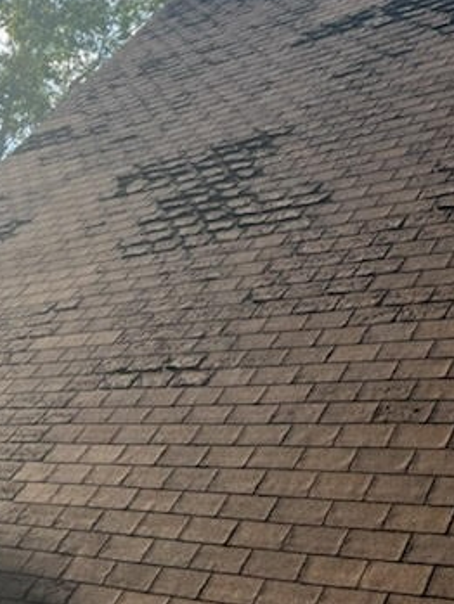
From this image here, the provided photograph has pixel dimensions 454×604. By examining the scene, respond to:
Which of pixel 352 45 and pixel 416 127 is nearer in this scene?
pixel 416 127

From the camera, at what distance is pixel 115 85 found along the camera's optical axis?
31.9 ft

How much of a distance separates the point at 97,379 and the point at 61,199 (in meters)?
2.92

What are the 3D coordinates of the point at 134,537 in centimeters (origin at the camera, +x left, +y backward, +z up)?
(40, -434, -103)

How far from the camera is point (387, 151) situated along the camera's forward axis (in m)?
5.75

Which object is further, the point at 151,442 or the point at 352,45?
the point at 352,45

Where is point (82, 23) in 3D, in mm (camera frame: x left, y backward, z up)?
(5178, -31746, 9890)

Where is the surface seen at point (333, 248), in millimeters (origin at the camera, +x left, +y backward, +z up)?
(-613, -5217, 310)

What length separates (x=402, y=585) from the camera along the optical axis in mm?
3336

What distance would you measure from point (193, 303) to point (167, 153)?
2447mm

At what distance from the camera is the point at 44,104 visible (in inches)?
1269

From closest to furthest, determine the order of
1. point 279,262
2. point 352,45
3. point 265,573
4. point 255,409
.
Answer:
point 265,573
point 255,409
point 279,262
point 352,45

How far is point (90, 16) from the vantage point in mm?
31798

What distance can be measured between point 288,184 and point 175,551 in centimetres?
276

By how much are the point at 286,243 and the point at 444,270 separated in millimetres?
1280

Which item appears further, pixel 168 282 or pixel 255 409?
pixel 168 282

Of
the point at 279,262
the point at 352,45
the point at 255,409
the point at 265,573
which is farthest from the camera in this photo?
the point at 352,45

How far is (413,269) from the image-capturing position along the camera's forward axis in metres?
4.66

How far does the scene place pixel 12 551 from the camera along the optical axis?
4.73 metres

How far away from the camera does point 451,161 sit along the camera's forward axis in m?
5.23

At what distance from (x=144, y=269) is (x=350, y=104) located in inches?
75.9

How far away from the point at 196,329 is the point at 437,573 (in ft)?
7.85

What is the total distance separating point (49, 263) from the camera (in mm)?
7092
